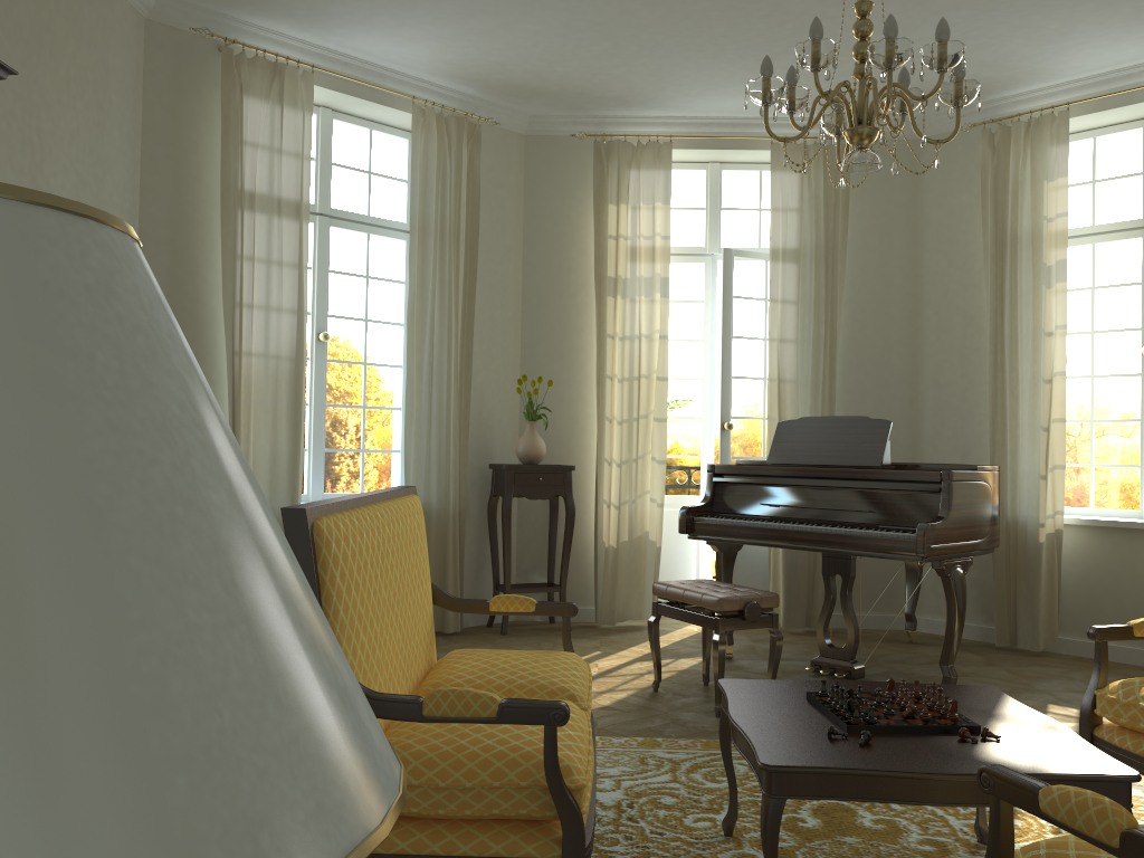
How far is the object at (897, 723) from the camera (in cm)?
278.2
